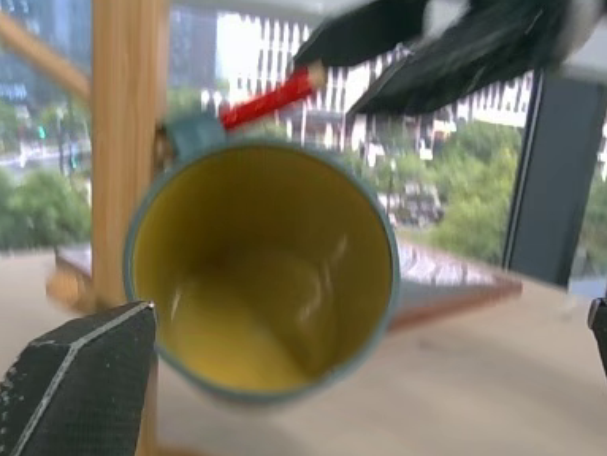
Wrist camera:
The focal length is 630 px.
Looking through the camera, the spot at pixel (x=224, y=148) is about twenty-one centimetres away.
The distance between the lens and the spot at pixel (x=100, y=320) is eight centimetres.
The camera's distance to the spot at pixel (x=137, y=353) comes out to nine centimetres.
The photo places the spot at pixel (x=78, y=388) at a depth of seven centimetres.
Looking through the camera, the spot at pixel (x=143, y=124) is about twenty-one centimetres away.
From where the picture was taken, the spot at pixel (x=479, y=395) is about forty-two centimetres away.
The depth of the spot at pixel (x=209, y=322) is twenty-three centimetres.
